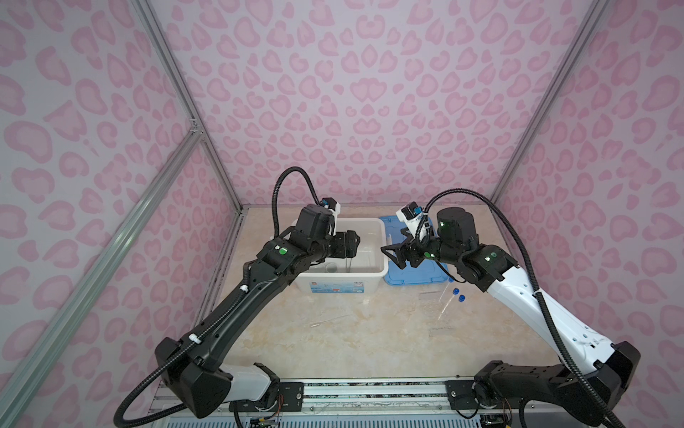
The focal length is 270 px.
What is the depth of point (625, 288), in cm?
67.9
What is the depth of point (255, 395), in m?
0.608
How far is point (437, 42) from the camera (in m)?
0.790
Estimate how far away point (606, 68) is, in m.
0.708
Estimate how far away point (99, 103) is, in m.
0.610
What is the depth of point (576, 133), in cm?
81.6
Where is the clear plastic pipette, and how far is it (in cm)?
(314, 325), 88.0 cm
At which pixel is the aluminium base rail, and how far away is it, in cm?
(414, 402), 74.4 cm
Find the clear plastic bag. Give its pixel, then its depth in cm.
(436, 328), 84.3 cm
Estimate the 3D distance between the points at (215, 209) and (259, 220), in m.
0.182
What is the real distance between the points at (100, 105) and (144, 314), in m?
0.527
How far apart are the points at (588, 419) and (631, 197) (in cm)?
55.7
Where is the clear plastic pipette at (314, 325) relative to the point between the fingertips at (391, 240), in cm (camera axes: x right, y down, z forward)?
-22.9, 28.7, 15.8
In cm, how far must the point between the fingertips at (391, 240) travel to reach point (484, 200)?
25.3
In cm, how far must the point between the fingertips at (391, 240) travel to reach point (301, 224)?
28.1
